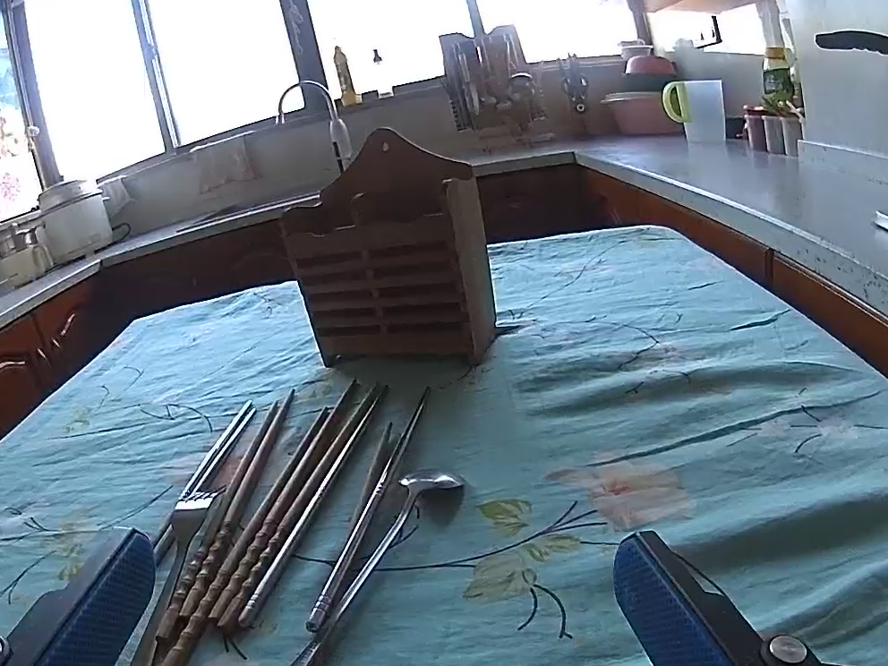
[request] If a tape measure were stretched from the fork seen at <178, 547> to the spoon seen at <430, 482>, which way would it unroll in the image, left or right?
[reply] Right.
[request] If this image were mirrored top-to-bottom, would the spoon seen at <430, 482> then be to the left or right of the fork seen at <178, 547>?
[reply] Right.
